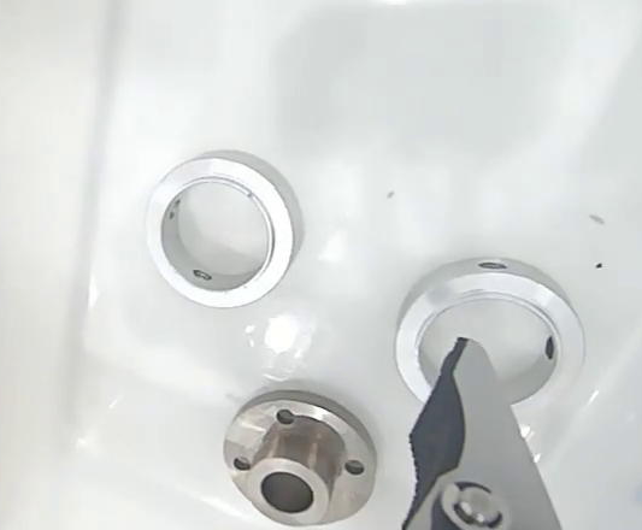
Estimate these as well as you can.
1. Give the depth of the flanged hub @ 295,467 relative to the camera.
about 19.3 cm
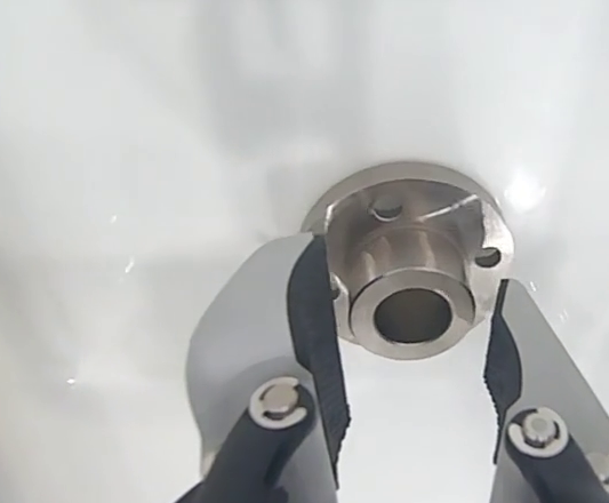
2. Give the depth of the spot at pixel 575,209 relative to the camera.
about 13.2 cm
